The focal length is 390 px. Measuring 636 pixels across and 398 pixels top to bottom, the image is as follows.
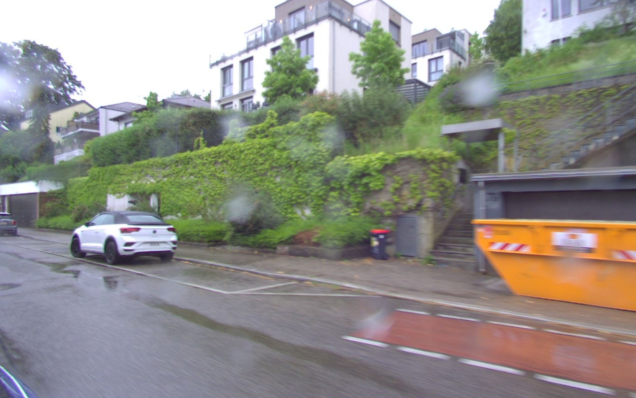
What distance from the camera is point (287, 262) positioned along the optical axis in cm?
1092

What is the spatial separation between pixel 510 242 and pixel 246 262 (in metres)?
8.75

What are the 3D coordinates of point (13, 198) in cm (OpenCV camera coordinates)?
(-2675, -9, 3542)

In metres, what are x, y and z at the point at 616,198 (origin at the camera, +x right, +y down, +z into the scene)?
(6.55, -0.02, 8.28)

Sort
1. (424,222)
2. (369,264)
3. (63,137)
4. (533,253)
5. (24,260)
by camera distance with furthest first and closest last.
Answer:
(63,137) → (24,260) → (424,222) → (369,264) → (533,253)

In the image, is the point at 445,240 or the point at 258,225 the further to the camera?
the point at 258,225

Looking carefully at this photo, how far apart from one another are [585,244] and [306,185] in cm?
902

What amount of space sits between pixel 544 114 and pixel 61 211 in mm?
31305

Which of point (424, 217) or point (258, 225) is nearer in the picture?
point (424, 217)

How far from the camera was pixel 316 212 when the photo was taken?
13.8 meters

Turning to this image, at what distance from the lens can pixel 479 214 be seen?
1179 centimetres

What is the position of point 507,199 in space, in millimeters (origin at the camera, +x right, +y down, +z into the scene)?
(4856, 4, 9807)

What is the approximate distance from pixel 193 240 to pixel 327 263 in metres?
7.43

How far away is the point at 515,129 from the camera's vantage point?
11.8m

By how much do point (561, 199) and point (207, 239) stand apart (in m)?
11.9

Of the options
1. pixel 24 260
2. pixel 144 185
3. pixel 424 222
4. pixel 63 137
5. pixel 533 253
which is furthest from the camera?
pixel 63 137

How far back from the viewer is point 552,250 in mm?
6965

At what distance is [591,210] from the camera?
8.62 metres

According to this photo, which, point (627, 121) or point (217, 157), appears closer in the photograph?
point (627, 121)

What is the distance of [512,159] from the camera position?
1543 cm

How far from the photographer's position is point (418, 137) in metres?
12.2

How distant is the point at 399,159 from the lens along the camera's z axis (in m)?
11.8

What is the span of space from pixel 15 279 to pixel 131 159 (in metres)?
16.9
